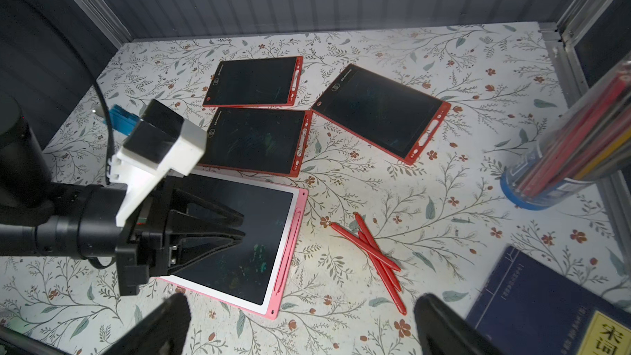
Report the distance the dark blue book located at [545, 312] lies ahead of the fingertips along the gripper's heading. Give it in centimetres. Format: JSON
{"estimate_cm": 11.2}
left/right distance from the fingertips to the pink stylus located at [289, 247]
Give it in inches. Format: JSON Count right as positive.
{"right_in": -1.1}
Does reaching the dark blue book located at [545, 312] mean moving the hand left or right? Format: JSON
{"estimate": "right"}
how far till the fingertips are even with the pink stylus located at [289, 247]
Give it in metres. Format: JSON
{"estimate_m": 0.214}
